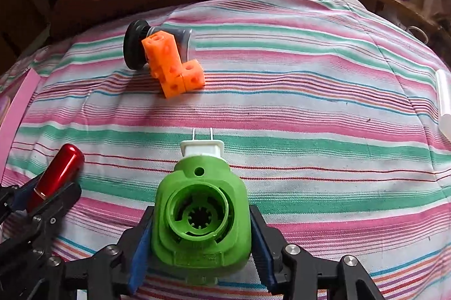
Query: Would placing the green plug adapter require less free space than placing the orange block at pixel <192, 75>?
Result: no
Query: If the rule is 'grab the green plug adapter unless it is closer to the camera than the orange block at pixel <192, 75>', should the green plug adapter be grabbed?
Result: no
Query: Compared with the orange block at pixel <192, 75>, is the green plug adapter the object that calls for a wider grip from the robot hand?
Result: yes
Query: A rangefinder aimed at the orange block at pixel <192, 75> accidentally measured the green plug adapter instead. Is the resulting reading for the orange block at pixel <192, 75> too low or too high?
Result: too low
